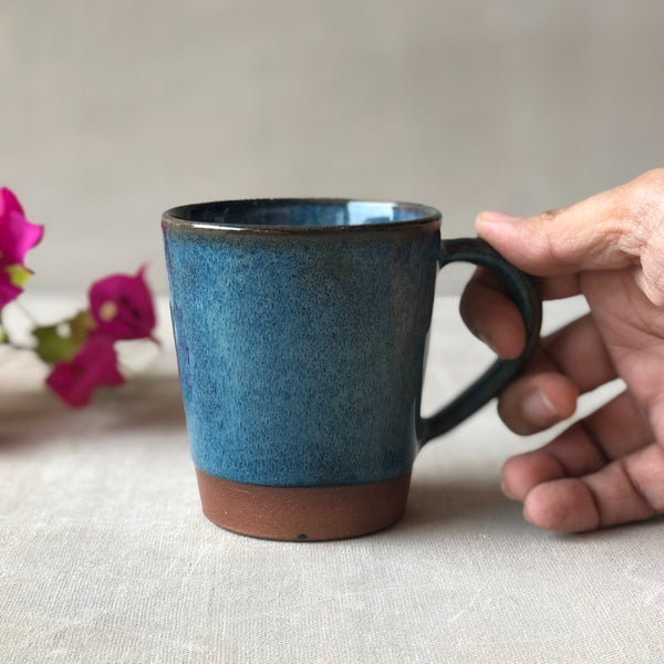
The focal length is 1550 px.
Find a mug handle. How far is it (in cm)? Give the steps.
Location: (501, 366)
Edges: (444, 433), (501, 258)
Size in the image = √((501 − 444)² + (433 − 258)²) = 184 px
Actual size ≈ 5.9 cm
Distance = focal length × actual size ÷ size in the image = 1550 × 5.9 ÷ 184 = 49.7 cm
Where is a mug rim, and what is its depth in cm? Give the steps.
Location: (199, 226)
Edges: (162, 217), (441, 215)
Size in the image = √((441 − 162)² + (217 − 215)²) = 279 px
Actual size ≈ 8.2 cm
Distance = focal length × actual size ÷ size in the image = 1550 × 8.2 ÷ 279 = 45.6 cm
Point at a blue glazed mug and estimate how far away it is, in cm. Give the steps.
Location: (314, 355)
Edges: (288, 538), (338, 199)
Size in the image = √((338 − 288)² + (538 − 199)²) = 343 px
Actual size ≈ 10.0 cm
Distance = focal length × actual size ÷ size in the image = 1550 × 10.0 ÷ 343 = 45.2 cm
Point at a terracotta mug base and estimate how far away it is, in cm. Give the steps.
Location: (302, 508)
Edges: (203, 508), (404, 508)
Size in the image = 404 − 203 = 201 px
Actual size ≈ 6.1 cm
Distance = focal length × actual size ÷ size in the image = 1550 × 6.1 ÷ 201 = 47.0 cm
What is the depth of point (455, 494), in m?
0.510
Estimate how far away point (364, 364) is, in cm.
45.0
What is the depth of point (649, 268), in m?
0.472
